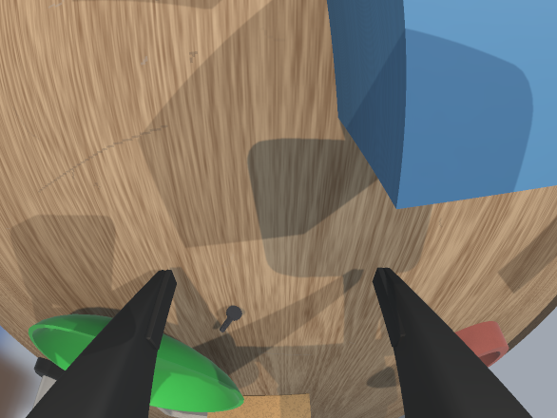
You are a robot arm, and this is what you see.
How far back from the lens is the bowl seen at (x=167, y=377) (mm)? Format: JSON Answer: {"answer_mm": 174}
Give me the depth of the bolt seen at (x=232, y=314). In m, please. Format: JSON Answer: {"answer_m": 0.114}
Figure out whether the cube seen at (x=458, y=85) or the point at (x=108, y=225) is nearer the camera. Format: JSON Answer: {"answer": "cube seen at (x=458, y=85)"}
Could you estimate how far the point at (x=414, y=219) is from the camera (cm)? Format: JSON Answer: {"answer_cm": 9.1}
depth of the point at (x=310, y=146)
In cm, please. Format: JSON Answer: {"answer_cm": 7.4}
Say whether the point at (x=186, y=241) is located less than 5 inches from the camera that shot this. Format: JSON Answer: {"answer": true}
